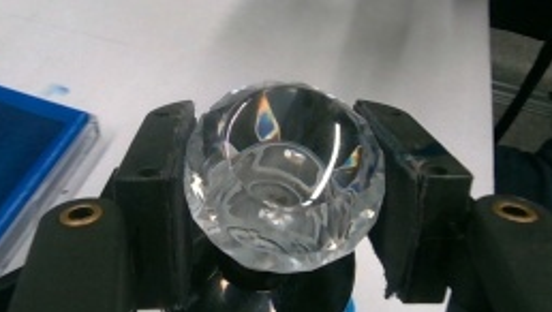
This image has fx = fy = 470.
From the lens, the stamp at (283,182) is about 0.084 m away.
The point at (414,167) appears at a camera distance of 0.081 m.
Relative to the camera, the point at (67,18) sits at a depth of 0.275 m.
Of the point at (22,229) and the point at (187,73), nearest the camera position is the point at (22,229).
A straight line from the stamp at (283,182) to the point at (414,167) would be 0.023 m long.
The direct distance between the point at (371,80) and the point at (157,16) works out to 0.136 m.
